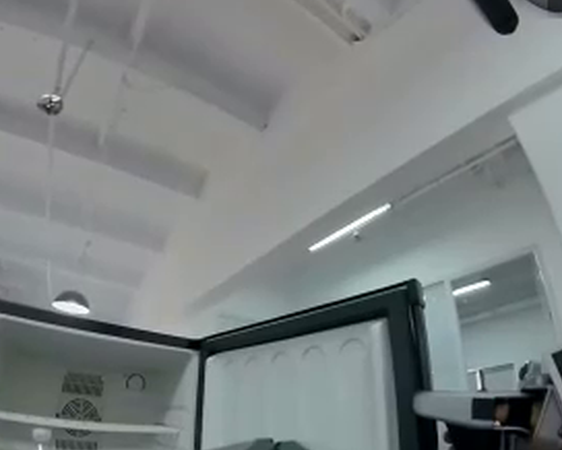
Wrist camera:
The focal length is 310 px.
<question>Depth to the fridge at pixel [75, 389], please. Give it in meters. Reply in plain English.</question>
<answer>Looking through the camera, the fridge at pixel [75, 389] is about 0.55 m away.</answer>
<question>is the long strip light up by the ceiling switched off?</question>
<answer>No, it's lit.</answer>
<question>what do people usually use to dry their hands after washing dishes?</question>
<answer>A towel.</answer>
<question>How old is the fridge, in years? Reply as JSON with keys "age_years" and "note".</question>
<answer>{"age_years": null, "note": "can't tell the age from the photo"}</answer>
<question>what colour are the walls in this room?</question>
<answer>The walls are white.</answer>
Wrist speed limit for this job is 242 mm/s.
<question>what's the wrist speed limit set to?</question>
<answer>The wrist speed limit is 242 mm/s.</answer>
